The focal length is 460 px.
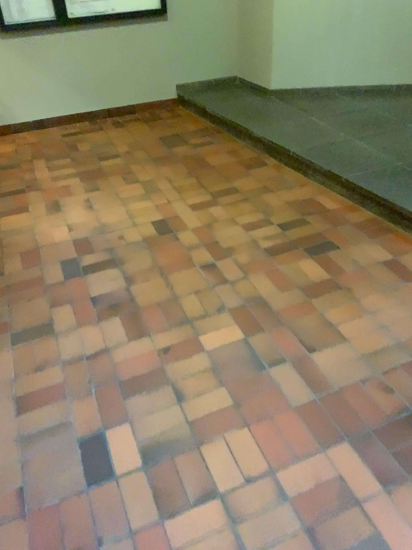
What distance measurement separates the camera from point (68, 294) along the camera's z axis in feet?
7.91

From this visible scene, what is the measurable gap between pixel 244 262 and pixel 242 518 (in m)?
1.39

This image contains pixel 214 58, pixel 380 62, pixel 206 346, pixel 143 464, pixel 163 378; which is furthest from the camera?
pixel 214 58

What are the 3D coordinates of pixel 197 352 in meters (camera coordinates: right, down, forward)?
(-0.03, 0.37, 2.04)

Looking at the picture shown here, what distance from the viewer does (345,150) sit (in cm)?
338

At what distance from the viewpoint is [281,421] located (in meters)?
1.73

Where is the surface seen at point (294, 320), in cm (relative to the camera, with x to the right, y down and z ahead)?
(42, 24, 217)

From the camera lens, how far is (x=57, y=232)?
116 inches

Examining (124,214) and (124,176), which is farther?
(124,176)

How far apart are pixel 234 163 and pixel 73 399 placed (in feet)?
7.82

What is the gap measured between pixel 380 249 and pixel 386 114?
76.1 inches

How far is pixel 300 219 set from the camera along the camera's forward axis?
2.91 m

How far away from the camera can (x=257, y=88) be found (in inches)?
184

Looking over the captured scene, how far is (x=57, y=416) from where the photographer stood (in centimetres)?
180

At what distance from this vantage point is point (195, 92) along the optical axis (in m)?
4.73

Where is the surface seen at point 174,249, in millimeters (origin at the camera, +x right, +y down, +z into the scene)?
(-186, -118, 2707)

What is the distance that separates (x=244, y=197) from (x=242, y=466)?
1.98 meters

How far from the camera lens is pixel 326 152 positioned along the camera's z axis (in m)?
3.38

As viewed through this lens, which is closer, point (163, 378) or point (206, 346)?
point (163, 378)

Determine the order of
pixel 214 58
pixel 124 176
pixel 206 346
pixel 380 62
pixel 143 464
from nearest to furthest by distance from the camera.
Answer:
1. pixel 143 464
2. pixel 206 346
3. pixel 124 176
4. pixel 380 62
5. pixel 214 58

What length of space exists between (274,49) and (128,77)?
4.74 feet

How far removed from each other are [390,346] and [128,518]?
4.18ft
